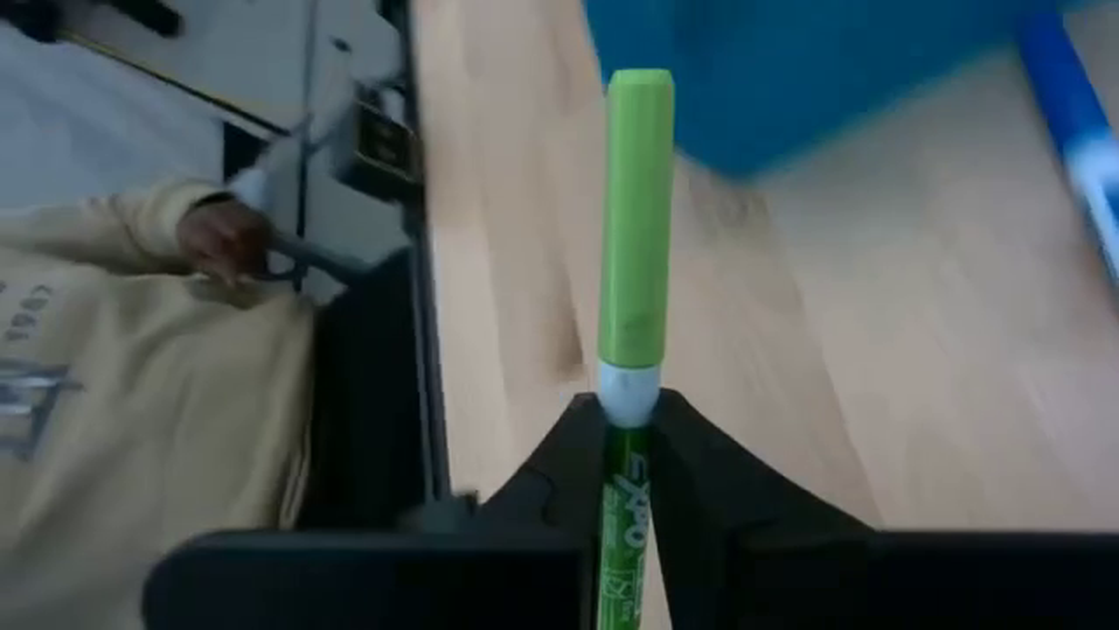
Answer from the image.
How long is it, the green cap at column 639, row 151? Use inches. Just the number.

1.7

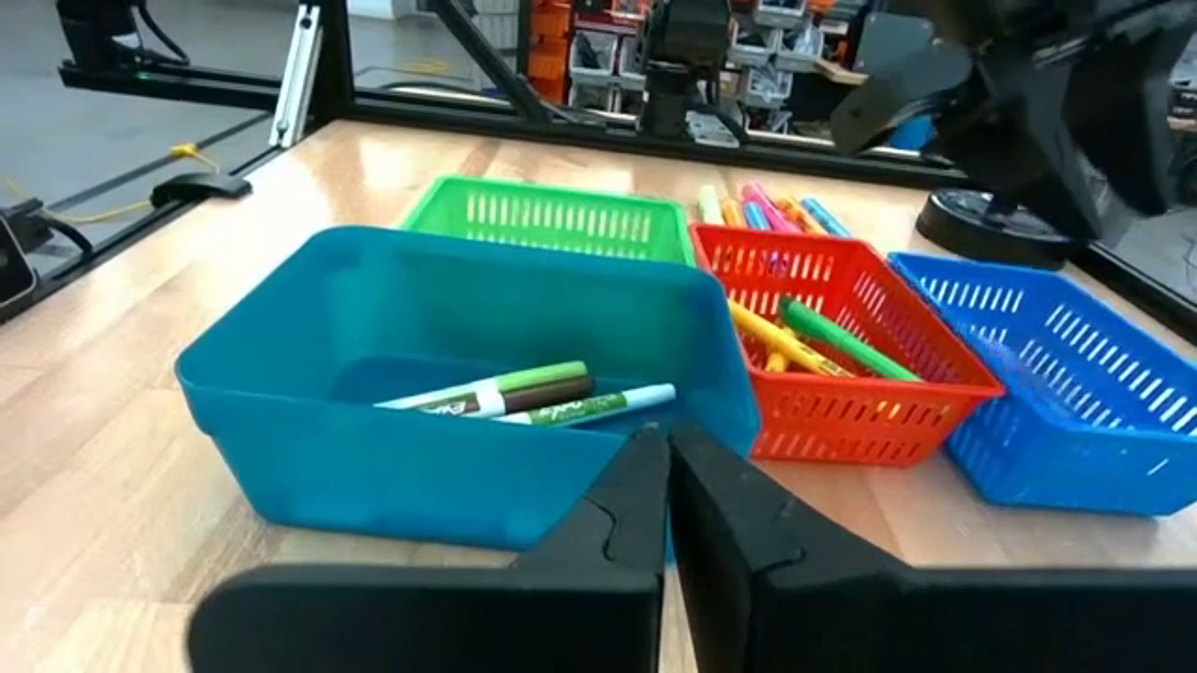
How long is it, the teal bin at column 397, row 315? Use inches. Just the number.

7.2

